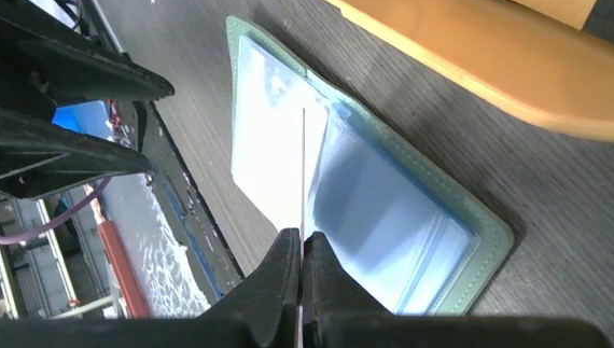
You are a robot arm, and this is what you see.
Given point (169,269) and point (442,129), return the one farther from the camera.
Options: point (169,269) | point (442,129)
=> point (169,269)
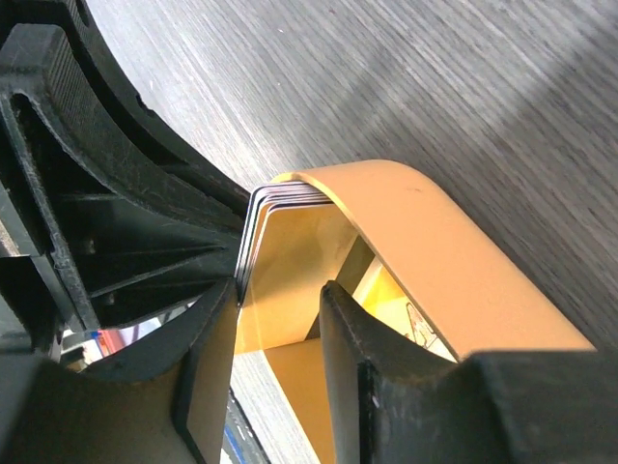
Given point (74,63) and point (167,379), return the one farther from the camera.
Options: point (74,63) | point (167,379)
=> point (74,63)
